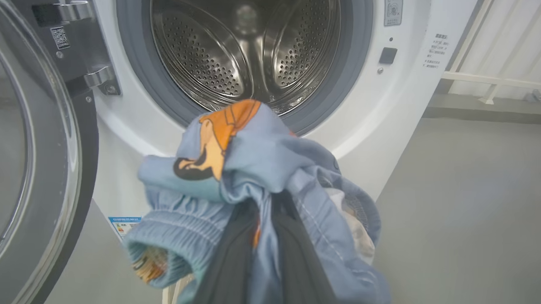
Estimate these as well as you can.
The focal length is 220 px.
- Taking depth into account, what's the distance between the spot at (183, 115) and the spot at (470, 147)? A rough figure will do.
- approximately 51 in
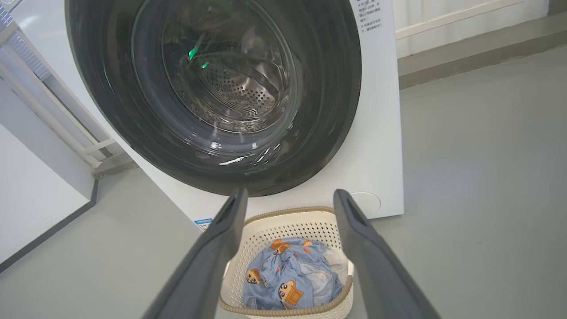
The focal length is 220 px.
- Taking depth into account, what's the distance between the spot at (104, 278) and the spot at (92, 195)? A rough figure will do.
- approximately 36 in
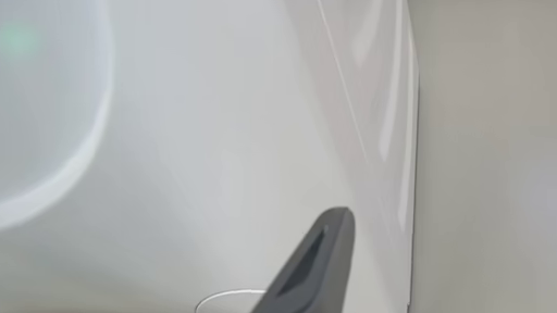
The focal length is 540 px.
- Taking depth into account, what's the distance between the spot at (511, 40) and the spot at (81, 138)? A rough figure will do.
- approximately 24 in
